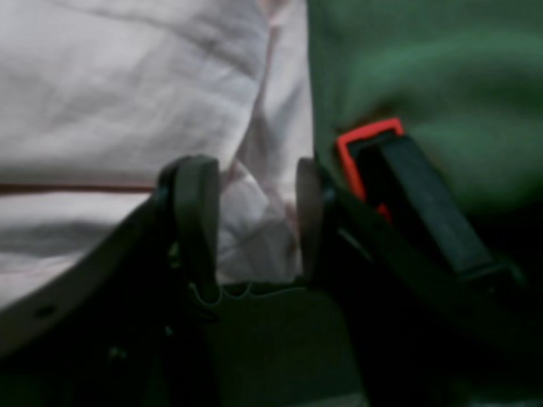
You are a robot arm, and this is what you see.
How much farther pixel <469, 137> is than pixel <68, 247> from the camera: 0.024 m.
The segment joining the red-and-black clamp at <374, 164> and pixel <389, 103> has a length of 0.035 m.
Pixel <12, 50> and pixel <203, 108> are 0.075 m apart.
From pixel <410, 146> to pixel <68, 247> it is 0.135 m.
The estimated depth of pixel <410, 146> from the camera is 0.117 m.
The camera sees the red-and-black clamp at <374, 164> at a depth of 0.123 m.
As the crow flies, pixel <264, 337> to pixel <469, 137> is 0.123 m.
